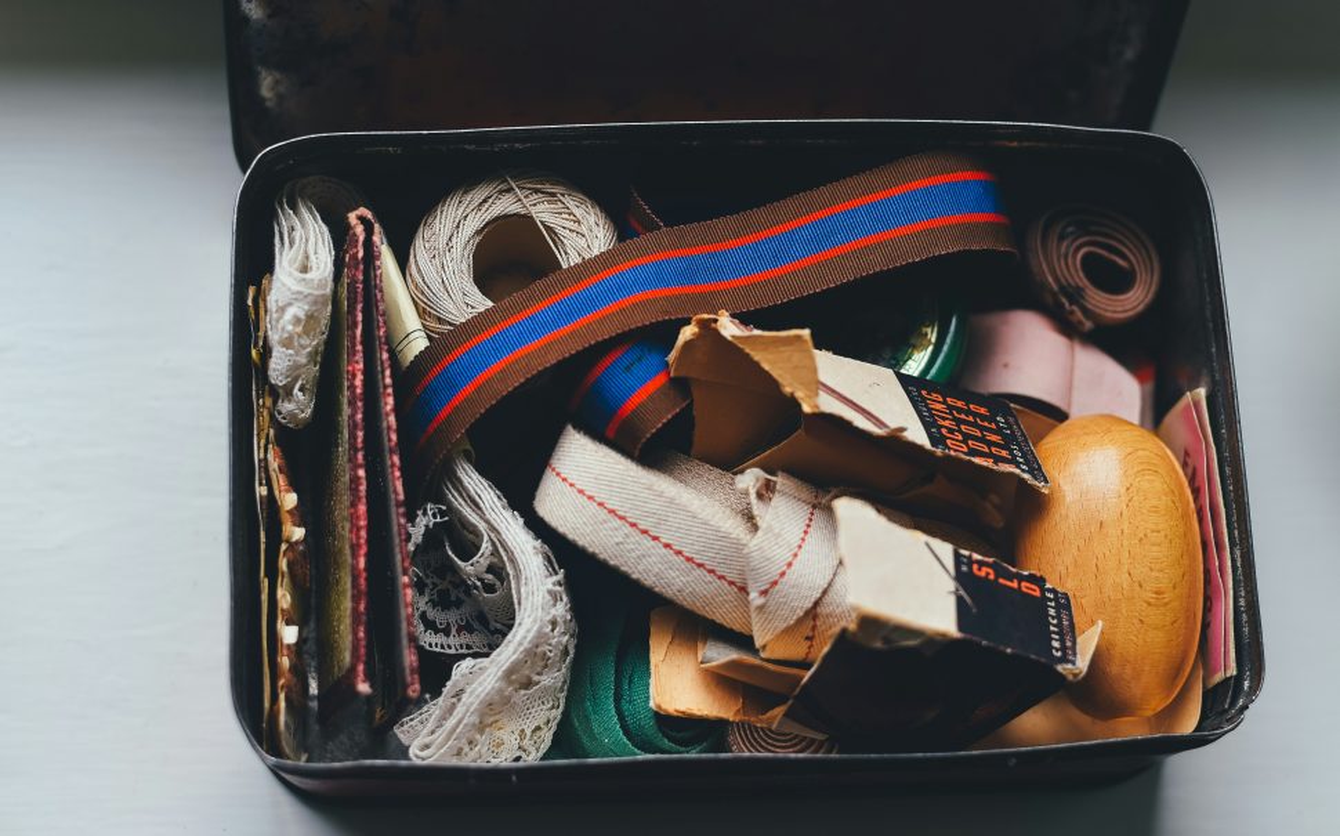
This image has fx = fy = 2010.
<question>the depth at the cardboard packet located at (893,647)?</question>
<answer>around 386mm</answer>
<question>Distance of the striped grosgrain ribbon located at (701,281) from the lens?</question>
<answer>around 435mm</answer>
